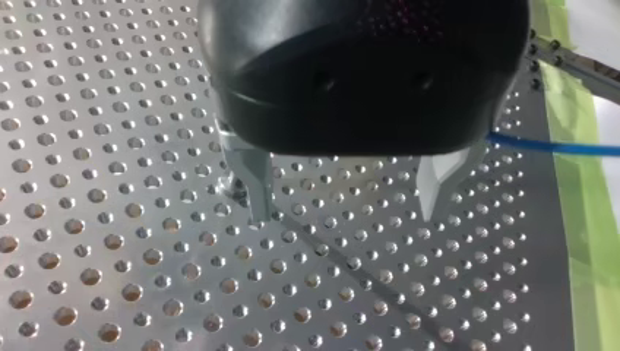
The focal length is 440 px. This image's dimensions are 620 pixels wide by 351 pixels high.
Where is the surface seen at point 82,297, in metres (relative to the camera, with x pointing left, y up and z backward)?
(0.105, -0.049, -0.202)

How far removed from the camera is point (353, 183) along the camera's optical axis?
28.7 centimetres

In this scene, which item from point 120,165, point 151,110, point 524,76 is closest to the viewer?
point 120,165

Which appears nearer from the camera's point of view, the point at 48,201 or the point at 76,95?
the point at 48,201

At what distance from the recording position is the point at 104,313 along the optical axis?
0.659ft

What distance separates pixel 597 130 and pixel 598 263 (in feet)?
0.495

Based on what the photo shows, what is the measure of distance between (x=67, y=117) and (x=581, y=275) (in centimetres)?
34.0

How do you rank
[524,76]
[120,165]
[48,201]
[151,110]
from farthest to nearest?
1. [524,76]
2. [151,110]
3. [120,165]
4. [48,201]

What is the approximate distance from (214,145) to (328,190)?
76 millimetres

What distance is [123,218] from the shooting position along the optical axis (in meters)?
0.228

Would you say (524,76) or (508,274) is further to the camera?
(524,76)

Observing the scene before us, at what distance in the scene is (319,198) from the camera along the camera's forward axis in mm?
273

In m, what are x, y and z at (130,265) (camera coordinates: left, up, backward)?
(0.089, -0.037, -0.216)

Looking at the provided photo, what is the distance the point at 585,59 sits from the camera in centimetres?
48.4

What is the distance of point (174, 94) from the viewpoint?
284 millimetres

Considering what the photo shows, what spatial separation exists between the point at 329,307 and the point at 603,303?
0.630ft

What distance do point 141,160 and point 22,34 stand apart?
0.117 metres

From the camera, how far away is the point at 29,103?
0.252 metres

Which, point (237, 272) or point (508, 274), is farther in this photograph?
point (508, 274)

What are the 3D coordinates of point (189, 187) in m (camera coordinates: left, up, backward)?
(0.071, 0.001, -0.249)

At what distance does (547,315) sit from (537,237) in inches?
2.26

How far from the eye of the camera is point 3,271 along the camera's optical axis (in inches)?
7.79

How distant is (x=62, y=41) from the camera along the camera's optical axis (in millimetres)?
280
